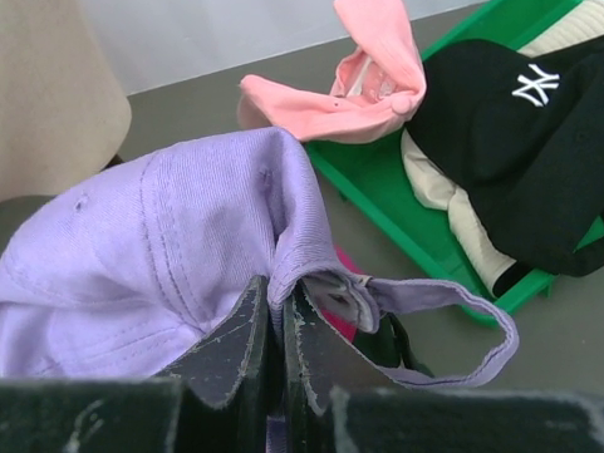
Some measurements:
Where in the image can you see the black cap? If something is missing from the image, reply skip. <543, 127>
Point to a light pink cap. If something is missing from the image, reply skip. <348, 77>
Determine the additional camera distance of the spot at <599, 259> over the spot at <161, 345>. About 139 millimetres further away.
